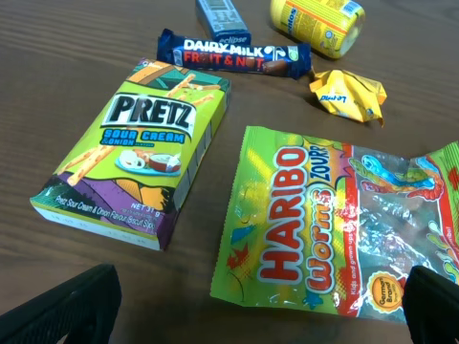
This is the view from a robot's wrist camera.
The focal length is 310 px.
Up or down, going by the wrist camera, to point the end effector at the yellow packet seen at (351,96)?
Answer:
Shift up.
What advance is still needed to bring the fingertips level with the Glico pretzel-stick box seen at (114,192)?
Answer:
About 0.090 metres.
Relative to the gripper, how far over to the left or right is the Glico pretzel-stick box?
Answer:
0.086 metres to the left, more or less.
